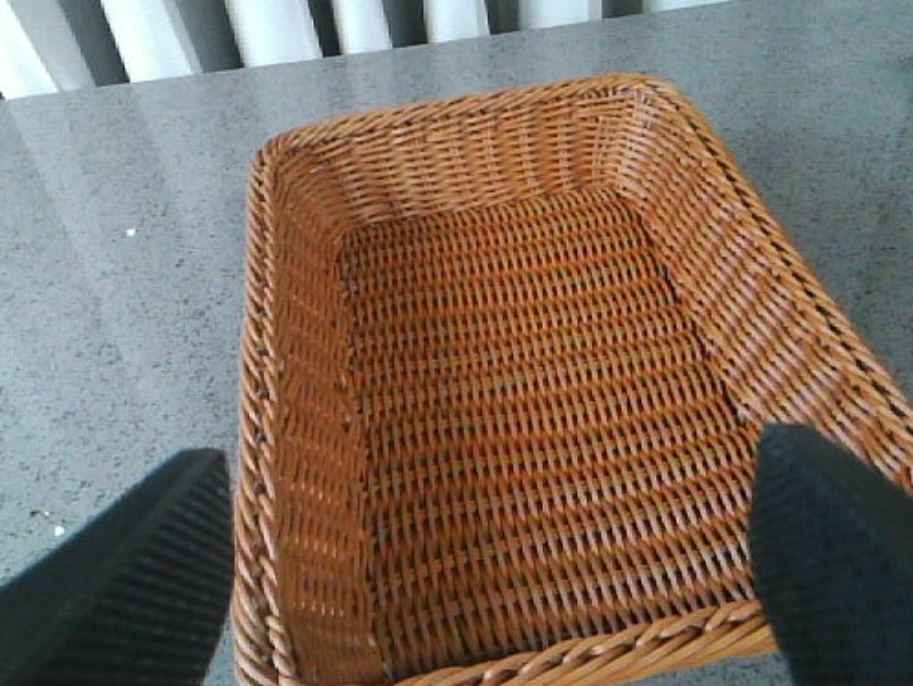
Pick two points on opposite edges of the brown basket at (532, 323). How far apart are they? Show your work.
True size: about 24.0 cm
Edge pixels: (243, 454), (844, 318)
Size in pixels = sqrt((844 - 243)^2 + (454 - 318)^2) = 616 px
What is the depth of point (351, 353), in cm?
44.1
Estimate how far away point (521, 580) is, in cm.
34.5
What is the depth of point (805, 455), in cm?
9.8
